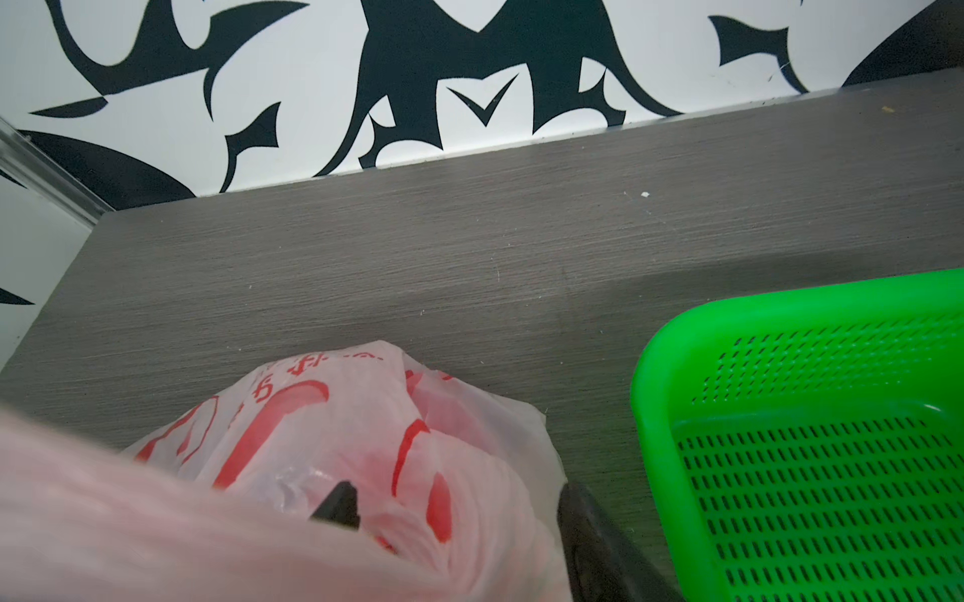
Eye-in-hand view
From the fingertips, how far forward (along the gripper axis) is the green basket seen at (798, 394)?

Around 4.6 inches.

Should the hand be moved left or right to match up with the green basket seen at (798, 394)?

Right.

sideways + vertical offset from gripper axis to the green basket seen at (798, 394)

Right: 8.8 inches, then down: 2.6 inches.

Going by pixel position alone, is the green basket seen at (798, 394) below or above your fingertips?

Above.

